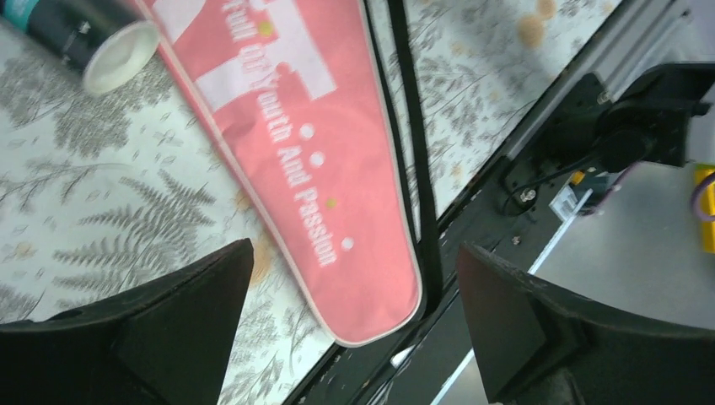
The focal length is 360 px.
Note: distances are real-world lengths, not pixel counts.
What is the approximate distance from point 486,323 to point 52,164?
317mm

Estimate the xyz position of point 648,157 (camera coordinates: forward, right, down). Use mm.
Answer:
(329, 266, -45)

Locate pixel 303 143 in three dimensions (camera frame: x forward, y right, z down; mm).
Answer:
(301, -46, -52)

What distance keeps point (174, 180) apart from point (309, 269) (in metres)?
0.13

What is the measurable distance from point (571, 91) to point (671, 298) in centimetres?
35.2

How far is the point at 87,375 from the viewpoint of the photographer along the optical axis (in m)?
0.06

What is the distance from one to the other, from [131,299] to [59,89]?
27.2 centimetres

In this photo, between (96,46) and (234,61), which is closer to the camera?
(96,46)

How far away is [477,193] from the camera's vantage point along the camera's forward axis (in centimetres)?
40.1

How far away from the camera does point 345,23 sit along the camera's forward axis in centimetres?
30.8

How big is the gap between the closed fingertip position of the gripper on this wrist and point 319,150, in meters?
0.17

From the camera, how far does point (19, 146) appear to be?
0.26 m

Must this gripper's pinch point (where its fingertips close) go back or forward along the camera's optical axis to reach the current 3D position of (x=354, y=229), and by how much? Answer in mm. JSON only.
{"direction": "forward", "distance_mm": 171}

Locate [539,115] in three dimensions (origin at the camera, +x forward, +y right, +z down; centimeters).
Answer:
(42.9, 21.4, -10.9)

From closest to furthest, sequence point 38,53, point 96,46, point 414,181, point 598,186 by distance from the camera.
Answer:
point 96,46
point 38,53
point 414,181
point 598,186

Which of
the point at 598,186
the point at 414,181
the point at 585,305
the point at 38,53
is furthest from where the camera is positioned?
the point at 598,186

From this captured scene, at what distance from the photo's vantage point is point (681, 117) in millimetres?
289

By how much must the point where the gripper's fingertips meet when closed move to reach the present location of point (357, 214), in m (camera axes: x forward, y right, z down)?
(0.171, 0.000, -0.011)

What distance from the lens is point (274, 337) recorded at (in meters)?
0.33

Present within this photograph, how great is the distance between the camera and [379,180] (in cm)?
32.5

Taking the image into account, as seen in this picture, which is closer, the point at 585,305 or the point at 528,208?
the point at 585,305

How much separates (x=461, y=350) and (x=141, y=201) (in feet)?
1.14

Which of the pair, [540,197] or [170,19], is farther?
[540,197]

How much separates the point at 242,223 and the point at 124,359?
25.4 cm

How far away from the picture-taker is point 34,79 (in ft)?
0.86

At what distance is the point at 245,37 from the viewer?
28.3cm

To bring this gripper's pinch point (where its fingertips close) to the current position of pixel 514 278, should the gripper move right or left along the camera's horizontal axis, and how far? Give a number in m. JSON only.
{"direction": "right", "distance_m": 0.046}
